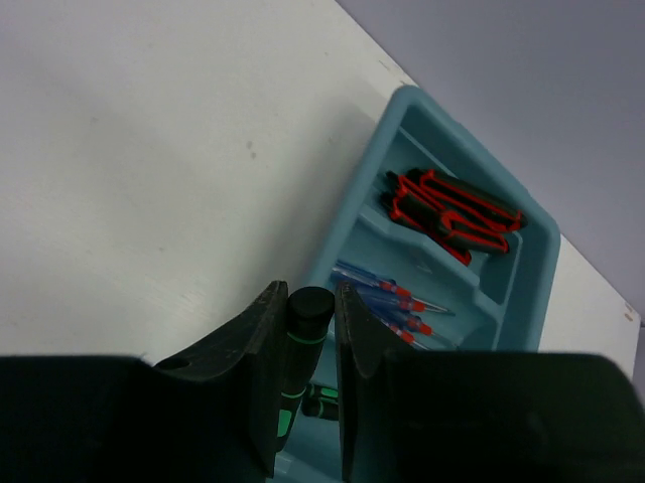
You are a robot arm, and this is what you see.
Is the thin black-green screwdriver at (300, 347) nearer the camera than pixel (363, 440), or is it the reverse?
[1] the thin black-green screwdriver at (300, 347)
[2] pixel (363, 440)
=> 2
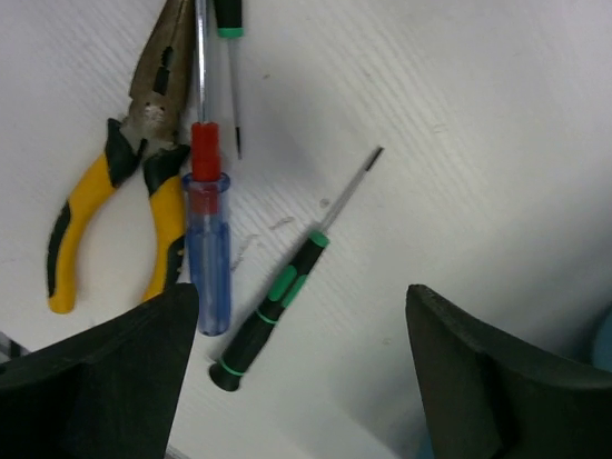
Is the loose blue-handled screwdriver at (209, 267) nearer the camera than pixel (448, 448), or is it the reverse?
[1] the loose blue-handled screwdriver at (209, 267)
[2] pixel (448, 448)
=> 2
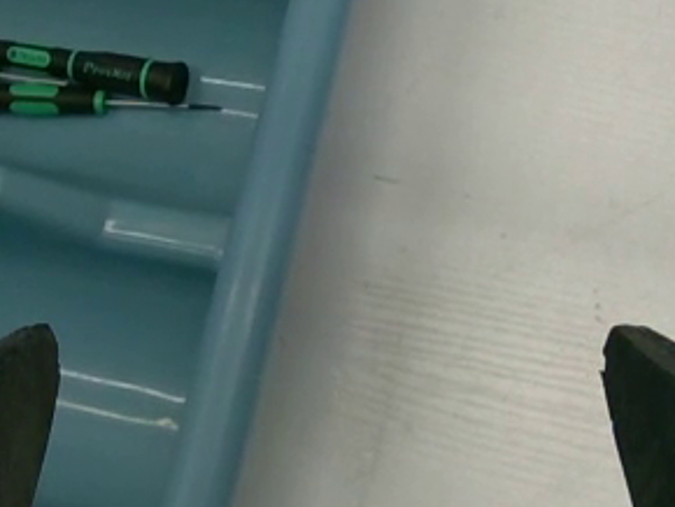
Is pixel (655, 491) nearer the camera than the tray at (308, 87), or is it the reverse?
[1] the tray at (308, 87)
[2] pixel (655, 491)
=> 2
